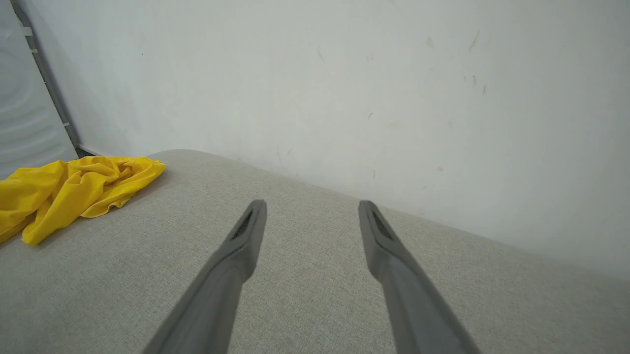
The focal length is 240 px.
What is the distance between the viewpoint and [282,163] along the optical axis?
2.214ft

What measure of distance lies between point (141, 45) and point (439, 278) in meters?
1.013

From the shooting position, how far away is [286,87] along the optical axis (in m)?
0.561

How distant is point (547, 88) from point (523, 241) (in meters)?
0.277

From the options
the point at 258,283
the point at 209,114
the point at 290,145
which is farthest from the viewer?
the point at 209,114

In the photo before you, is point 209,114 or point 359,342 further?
point 209,114

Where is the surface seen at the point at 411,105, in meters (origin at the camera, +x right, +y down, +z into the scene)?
(0.179, -0.127, 0.443)

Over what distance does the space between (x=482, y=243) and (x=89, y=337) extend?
48.9 centimetres

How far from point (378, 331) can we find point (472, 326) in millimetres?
95

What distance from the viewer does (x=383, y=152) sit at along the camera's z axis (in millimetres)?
511

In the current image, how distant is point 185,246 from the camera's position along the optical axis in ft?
0.992

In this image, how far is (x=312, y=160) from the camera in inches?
24.26

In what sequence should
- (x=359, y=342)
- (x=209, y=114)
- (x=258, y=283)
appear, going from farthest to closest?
1. (x=209, y=114)
2. (x=258, y=283)
3. (x=359, y=342)

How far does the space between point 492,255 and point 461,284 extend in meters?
0.097

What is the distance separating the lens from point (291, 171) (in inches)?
26.38

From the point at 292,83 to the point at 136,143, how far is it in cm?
92.9

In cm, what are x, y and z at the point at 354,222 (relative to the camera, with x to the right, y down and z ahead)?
(6.2, 7.3, 37.2)

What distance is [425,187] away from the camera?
496 mm

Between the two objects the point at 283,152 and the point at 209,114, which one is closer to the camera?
the point at 283,152

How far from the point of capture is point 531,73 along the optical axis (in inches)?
13.36

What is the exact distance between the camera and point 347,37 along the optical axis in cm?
44.7

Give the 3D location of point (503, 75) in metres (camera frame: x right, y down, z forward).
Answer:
(0.287, -0.151, 0.358)

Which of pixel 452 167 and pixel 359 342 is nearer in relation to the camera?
pixel 359 342
